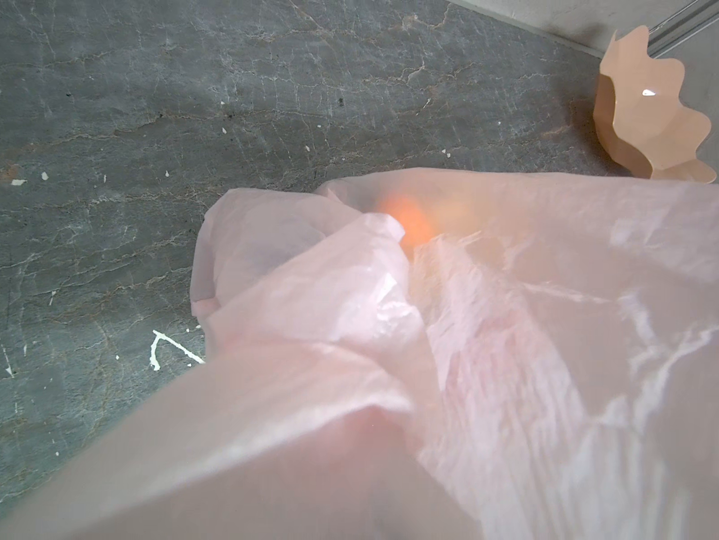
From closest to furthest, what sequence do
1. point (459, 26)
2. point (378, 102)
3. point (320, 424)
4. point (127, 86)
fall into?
point (320, 424), point (127, 86), point (378, 102), point (459, 26)

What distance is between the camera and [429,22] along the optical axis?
375 millimetres

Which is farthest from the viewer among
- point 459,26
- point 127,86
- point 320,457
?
point 459,26

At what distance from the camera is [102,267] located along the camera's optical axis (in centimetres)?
19.8

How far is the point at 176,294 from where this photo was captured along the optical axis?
0.705ft

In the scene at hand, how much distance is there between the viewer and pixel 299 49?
0.951 feet

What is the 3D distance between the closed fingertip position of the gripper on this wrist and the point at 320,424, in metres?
0.008

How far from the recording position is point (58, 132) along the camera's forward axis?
19.8cm

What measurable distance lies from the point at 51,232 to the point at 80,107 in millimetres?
89

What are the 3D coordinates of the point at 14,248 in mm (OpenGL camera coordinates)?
(-221, 13, -181)

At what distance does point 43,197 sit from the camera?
0.190m

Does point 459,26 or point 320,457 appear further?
point 459,26

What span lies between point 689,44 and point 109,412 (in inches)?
36.58

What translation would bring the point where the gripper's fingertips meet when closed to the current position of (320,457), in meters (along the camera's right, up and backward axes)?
(-0.004, 0.004, 0.021)

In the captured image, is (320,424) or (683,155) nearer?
(320,424)

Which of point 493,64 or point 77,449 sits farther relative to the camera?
point 493,64

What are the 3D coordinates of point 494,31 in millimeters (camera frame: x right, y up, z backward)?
(190, 316, -426)

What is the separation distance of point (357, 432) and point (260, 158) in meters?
0.226

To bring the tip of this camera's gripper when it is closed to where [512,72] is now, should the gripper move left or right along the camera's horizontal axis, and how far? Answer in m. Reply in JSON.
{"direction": "right", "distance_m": 0.221}

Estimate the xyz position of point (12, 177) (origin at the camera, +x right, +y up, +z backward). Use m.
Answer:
(-0.230, 0.057, -0.185)

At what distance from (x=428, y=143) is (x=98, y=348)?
0.342m

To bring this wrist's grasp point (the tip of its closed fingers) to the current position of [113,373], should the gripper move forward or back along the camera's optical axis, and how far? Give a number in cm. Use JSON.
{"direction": "forward", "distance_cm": 9.7}

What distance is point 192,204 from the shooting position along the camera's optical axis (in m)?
0.228

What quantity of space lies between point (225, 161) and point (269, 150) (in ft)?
0.129

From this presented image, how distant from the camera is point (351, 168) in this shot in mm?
293

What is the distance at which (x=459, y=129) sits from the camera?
0.364 meters

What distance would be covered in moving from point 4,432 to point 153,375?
0.250 ft
